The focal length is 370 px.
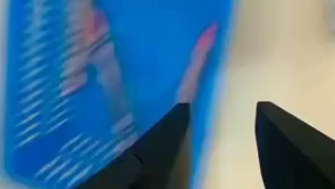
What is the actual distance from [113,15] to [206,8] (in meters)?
0.06

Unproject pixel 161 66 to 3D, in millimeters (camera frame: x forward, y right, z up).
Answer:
(232, -3, 18)

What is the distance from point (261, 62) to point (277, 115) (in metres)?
0.13

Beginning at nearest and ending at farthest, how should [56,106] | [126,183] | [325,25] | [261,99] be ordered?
[126,183]
[325,25]
[261,99]
[56,106]

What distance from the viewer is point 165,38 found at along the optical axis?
22.6cm

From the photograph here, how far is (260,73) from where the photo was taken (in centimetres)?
21.6

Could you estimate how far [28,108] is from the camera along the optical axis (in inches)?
8.71

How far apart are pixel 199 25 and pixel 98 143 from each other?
0.10 metres

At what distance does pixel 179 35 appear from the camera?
0.730 ft

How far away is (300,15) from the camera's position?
0.20 meters

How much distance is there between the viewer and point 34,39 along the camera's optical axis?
0.21 meters

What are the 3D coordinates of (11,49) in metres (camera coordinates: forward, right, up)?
(0.197, -0.081, 0.024)

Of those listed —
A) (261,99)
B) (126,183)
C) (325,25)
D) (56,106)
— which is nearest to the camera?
(126,183)

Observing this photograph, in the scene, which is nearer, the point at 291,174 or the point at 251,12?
the point at 291,174

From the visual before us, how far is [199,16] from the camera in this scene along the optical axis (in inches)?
8.47

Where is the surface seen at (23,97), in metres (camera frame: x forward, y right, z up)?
(0.215, -0.081, -0.001)

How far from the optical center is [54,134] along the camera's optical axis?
0.25 m

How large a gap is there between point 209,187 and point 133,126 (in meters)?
0.06

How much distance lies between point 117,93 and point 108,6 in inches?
2.24

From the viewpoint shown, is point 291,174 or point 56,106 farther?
point 56,106

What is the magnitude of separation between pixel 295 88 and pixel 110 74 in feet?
0.38

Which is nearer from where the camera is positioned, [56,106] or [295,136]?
[295,136]

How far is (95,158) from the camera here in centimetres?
24.2
